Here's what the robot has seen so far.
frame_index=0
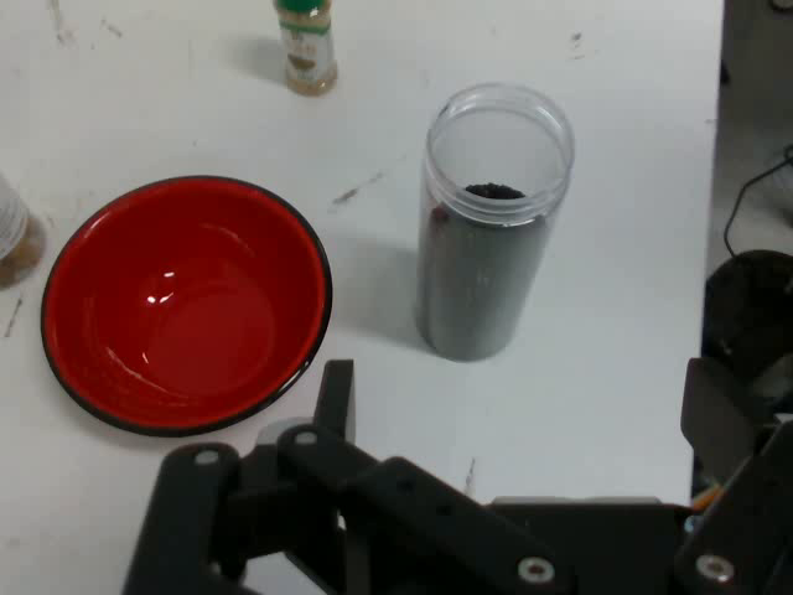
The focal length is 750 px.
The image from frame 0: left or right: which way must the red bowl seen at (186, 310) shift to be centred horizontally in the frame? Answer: Right.
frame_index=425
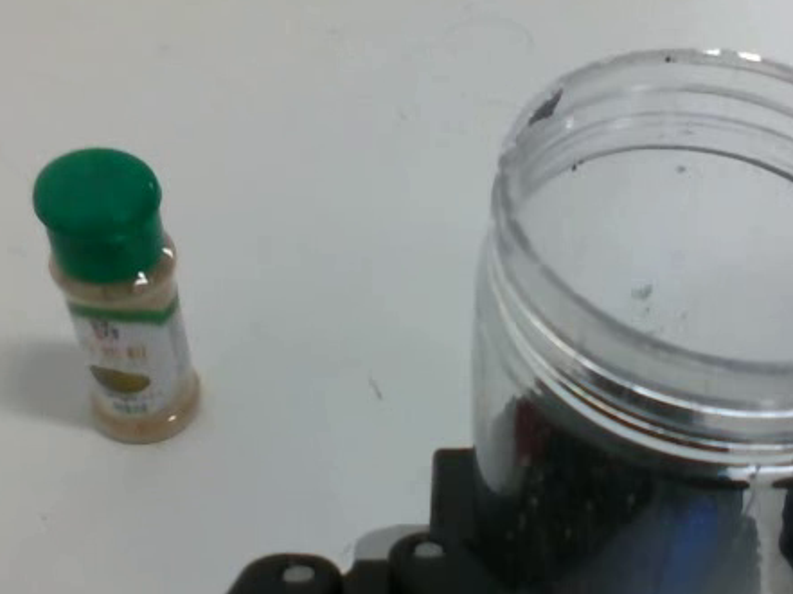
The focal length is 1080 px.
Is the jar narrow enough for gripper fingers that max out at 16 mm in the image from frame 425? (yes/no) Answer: No.
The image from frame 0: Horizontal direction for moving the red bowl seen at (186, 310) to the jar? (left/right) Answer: Right.
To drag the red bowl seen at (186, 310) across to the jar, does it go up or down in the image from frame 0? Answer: Up.
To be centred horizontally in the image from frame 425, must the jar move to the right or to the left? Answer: Right.
